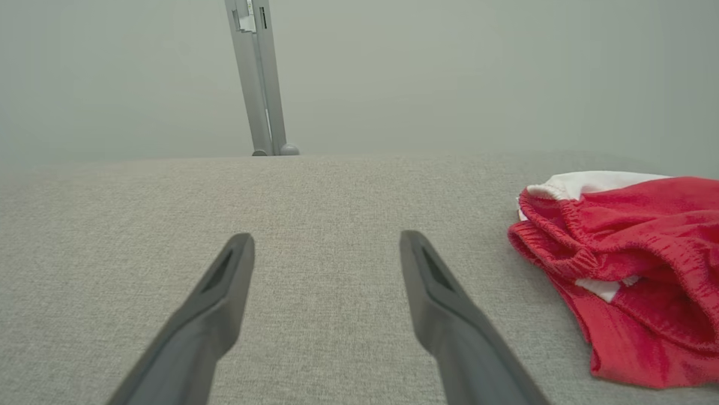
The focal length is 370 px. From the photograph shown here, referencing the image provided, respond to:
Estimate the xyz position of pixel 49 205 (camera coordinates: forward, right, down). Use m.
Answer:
(0.344, -0.322, 0.002)

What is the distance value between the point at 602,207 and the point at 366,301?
0.576 feet

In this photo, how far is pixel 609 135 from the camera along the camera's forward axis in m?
0.789

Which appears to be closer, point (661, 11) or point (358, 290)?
point (358, 290)

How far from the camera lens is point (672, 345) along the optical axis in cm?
21.1

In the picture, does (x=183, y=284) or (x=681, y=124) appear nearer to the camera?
(x=183, y=284)

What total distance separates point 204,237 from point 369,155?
0.226 metres

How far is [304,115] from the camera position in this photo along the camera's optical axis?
2.484 feet

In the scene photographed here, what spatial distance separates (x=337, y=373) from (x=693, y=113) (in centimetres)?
90.1

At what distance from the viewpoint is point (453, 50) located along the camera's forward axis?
698 mm

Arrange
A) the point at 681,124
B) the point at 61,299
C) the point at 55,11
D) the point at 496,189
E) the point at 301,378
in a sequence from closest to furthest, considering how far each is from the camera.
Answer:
the point at 301,378 < the point at 61,299 < the point at 496,189 < the point at 55,11 < the point at 681,124

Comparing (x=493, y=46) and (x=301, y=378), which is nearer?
(x=301, y=378)

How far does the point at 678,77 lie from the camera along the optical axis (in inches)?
28.75

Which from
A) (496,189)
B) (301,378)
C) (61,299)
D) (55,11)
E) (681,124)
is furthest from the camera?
(681,124)

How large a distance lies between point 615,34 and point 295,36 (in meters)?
0.559

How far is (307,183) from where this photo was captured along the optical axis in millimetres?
379

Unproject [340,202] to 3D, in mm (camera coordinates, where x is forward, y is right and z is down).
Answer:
(343, -18, 1)

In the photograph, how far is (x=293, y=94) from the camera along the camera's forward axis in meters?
0.732

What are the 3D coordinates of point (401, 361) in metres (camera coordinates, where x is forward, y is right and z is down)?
(0.208, 0.023, 0.089)

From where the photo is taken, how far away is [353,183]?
37.9 cm

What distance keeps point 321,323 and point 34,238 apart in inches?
11.02

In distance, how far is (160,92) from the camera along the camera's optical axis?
27.94 inches

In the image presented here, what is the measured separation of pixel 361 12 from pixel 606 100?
0.488 metres
